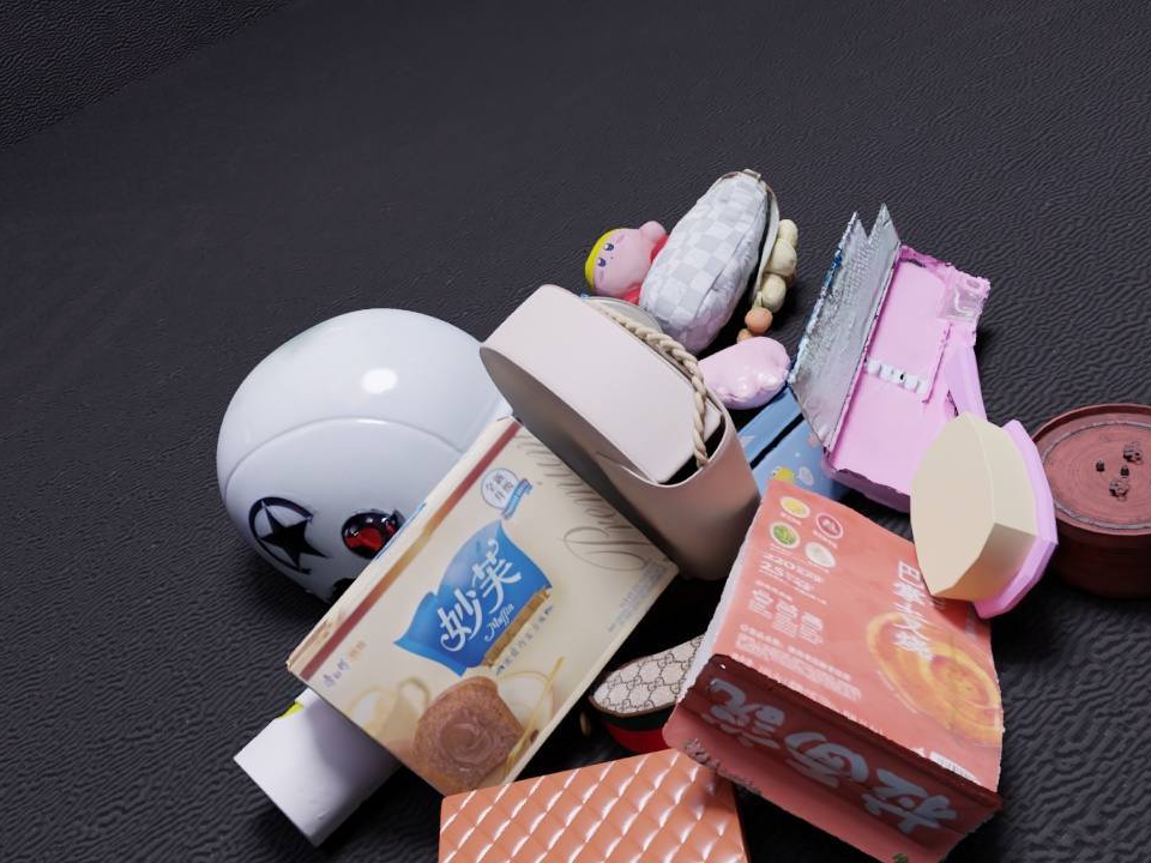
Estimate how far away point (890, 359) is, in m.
0.80
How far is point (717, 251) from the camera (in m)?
0.94
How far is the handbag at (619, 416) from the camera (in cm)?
74.9
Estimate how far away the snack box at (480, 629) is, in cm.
70.3
